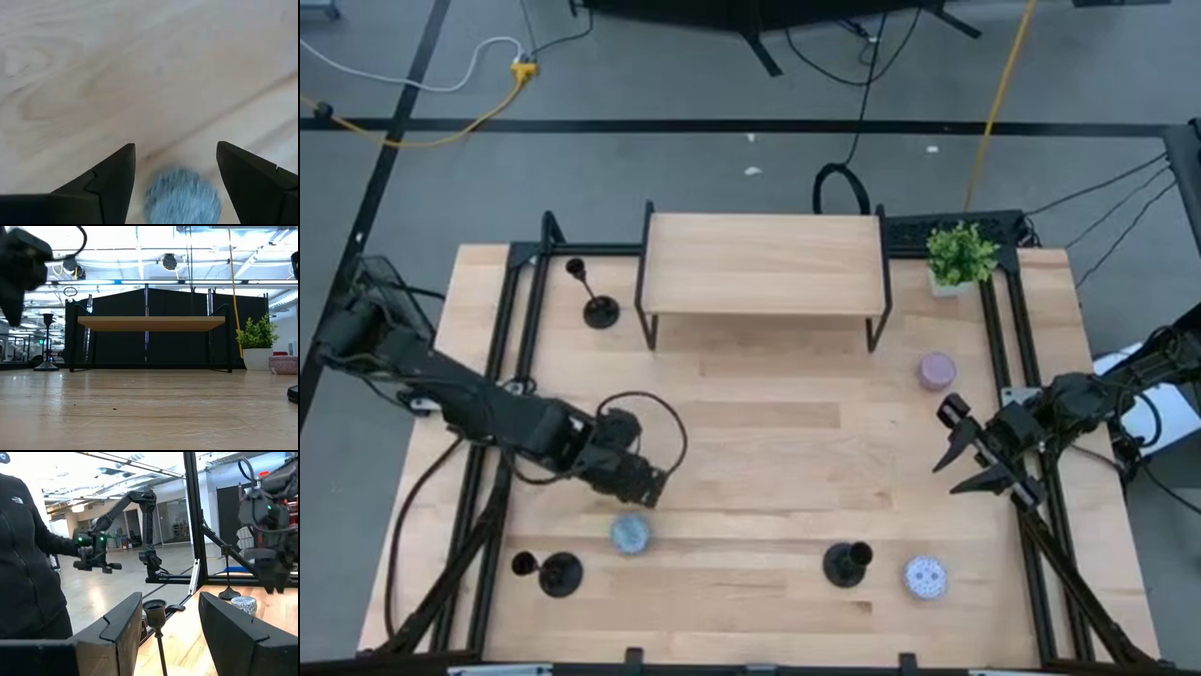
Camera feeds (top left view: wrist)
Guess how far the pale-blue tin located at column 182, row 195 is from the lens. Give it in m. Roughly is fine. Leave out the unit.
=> 0.18
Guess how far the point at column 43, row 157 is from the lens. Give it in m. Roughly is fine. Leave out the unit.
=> 0.15
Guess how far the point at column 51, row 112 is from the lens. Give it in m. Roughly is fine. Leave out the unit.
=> 0.15
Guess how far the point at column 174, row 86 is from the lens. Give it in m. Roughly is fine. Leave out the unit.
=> 0.17
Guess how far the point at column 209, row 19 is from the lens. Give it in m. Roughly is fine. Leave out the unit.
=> 0.17
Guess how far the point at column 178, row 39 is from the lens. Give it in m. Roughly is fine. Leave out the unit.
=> 0.16
